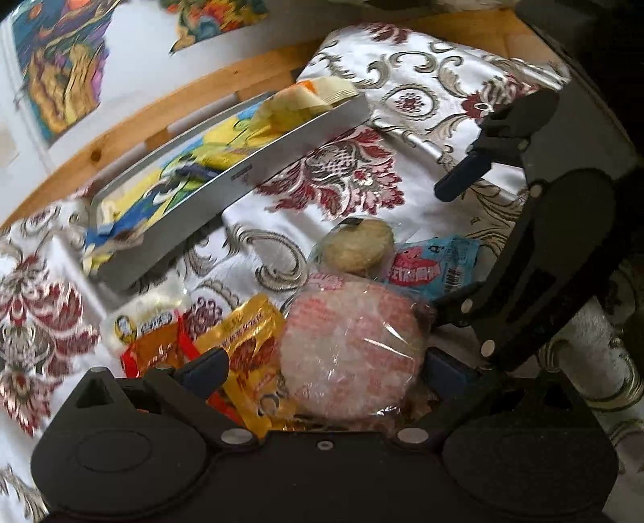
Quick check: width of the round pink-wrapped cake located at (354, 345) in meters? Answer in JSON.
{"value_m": 0.071}
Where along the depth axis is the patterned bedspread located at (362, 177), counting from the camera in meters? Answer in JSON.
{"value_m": 0.280}
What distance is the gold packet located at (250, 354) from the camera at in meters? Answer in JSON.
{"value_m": 0.183}
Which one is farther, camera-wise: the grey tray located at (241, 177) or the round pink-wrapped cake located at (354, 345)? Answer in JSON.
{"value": "grey tray"}
